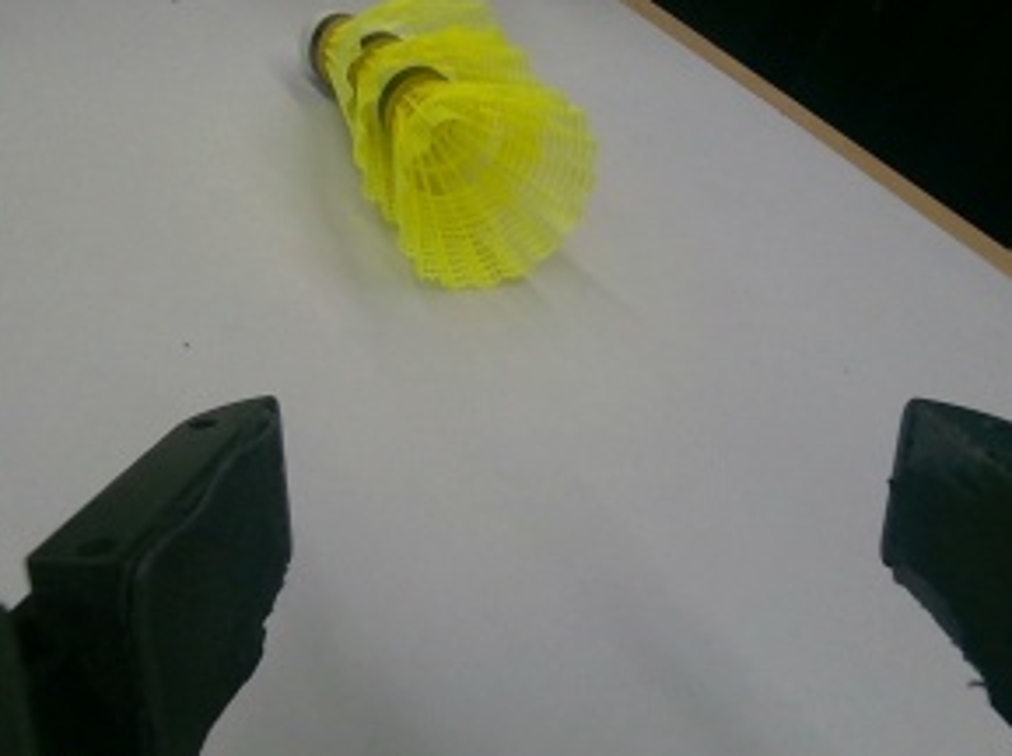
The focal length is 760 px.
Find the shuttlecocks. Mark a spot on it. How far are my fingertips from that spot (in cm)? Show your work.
Where the fingertips would meet: at (580, 446), depth ≈ 11.2 cm
Shuttlecocks: at (460, 134), depth ≈ 23.7 cm
Forward = object depth - fingertip depth = 23.7 - 11.2 = 12.5 cm
Right of the fingertips ≈ -2.7 cm
Down from the fingertips ≈ -8.8 cm
Total distance = √(forward² + right² + down²) = √(12.5² + (-2.7)² + (-8.8)²) = 15.5 cm
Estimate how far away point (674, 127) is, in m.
0.371
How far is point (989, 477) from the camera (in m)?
0.078
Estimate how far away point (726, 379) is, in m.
0.245
